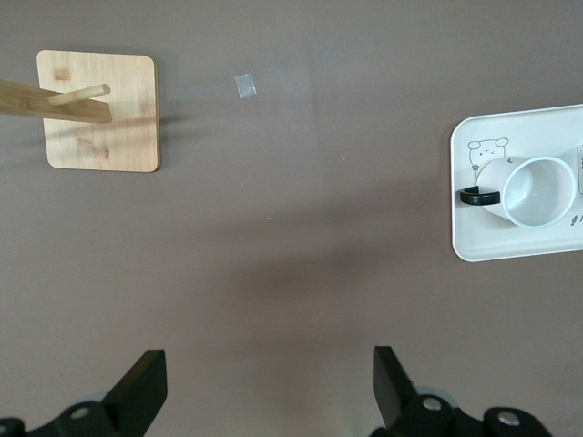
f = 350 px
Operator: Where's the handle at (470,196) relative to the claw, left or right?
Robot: right
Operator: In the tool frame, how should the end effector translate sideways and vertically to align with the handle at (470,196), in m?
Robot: right 0.246 m and up 0.070 m
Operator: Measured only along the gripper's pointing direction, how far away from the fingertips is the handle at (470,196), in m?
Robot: approximately 0.315 m
